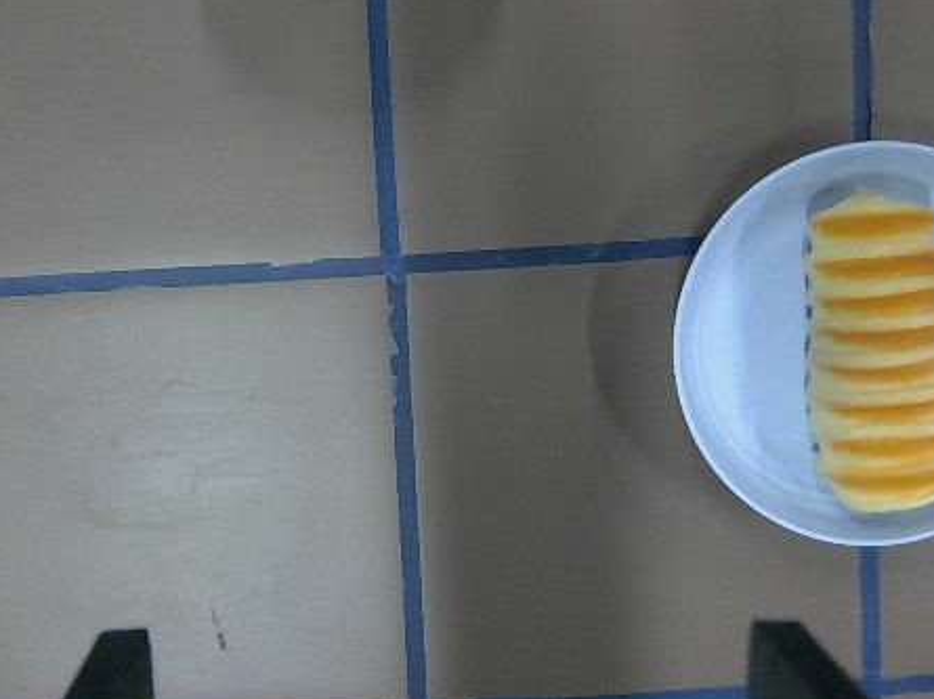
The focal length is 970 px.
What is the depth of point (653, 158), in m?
0.50
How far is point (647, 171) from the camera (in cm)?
50.1
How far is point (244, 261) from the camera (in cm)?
50.6
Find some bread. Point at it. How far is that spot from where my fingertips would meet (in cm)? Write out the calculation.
Where the fingertips would meet: pixel (444, 644), depth ≈ 16.0 cm
Bread: pixel (882, 385), depth ≈ 45.9 cm
Forward = object depth − fingertip depth = 45.9 − 16.0 = 29.9 cm
Right of the fingertips ≈ 23.0 cm
Down from the fingertips ≈ -1.5 cm
Total distance = √(forward² + right² + down²) = √(29.9² + 23.0² + (-1.5)²) = 37.8 cm
